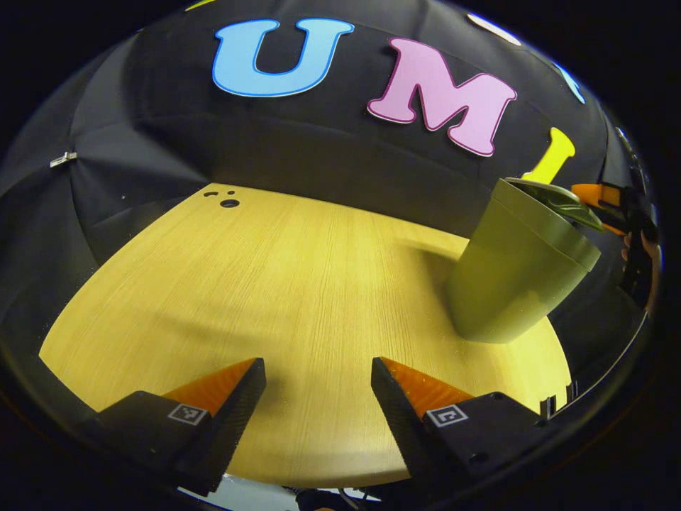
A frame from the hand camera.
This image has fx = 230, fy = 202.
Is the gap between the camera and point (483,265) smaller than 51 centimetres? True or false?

true

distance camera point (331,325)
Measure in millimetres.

330 millimetres

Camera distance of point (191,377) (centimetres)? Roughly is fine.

19 centimetres

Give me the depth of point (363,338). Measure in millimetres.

324 millimetres

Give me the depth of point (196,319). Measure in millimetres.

265 millimetres

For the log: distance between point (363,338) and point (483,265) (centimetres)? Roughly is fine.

25 centimetres

